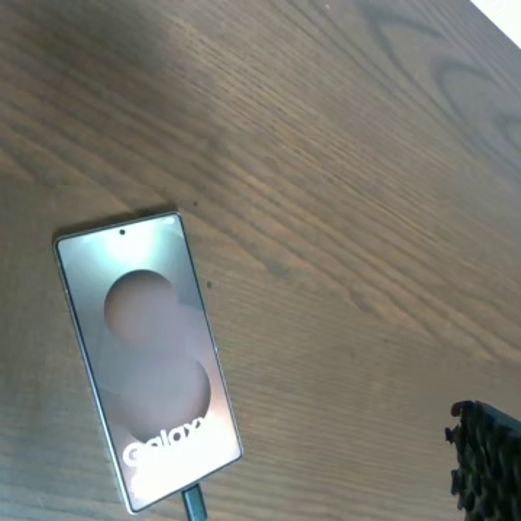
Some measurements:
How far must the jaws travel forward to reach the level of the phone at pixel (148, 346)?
About 15.3 cm.
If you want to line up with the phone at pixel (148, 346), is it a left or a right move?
Left.
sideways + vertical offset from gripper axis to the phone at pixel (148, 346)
Left 4.9 cm; down 9.3 cm.
